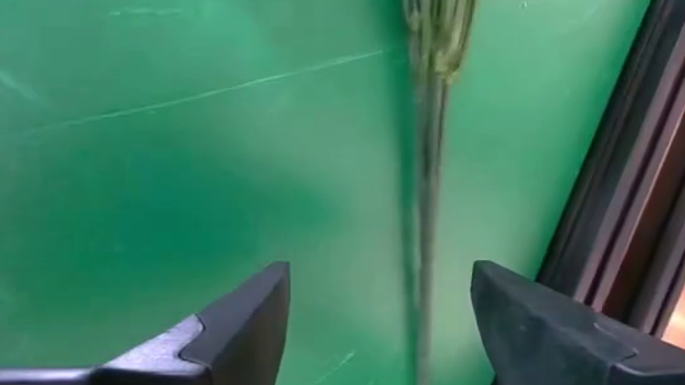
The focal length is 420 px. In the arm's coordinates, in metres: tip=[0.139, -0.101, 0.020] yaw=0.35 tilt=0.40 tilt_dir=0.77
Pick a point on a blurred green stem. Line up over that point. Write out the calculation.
Blurred green stem: pixel (429, 241)
Where the gripper would land: (344, 245)
Offset right in the image ≈ 0.034 m
Offset up in the image ≈ -0.002 m
Image right, in the arm's axes = (cos(yaw), sin(yaw)) = (cos(0.35), sin(0.35)) = (0.939, 0.343)
Image up, in the arm's axes = (-sin(yaw), cos(yaw)) = (-0.343, 0.939)
Move = offset right × image right + offset up × image up = 0.034 × (0.939, 0.343) + (-0.002) × (-0.343, 0.939) = (0.033, 0.010) m
Goal = tip + move = (0.139, -0.101) + (0.033, 0.010) = (0.172, -0.091) m
Distance to move = √(0.033² + 0.010²) = 0.034 m
Lined up before moving (within 0.02 m)? 0.034 ≥ 0.02, so no
